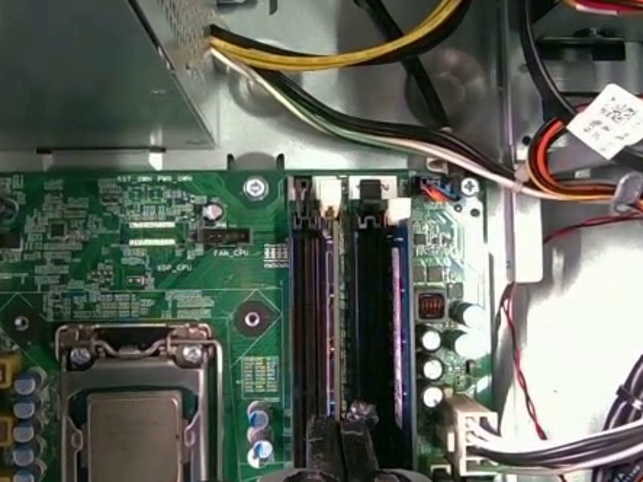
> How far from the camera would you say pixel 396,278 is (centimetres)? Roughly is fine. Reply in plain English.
The distance from the camera to pixel 396,278 is 18 centimetres.
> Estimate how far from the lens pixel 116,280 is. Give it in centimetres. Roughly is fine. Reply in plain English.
The camera sees pixel 116,280 at a depth of 19 centimetres.
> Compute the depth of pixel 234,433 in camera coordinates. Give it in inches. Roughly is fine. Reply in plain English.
From the lens, pixel 234,433 is about 8 inches away.
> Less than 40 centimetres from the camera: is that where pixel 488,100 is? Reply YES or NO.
YES
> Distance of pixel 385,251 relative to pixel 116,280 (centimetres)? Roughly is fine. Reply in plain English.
The 3D distance between pixel 116,280 and pixel 385,251 comes to 9 centimetres.
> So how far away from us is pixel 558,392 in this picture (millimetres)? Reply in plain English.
Looking through the camera, pixel 558,392 is about 216 millimetres away.
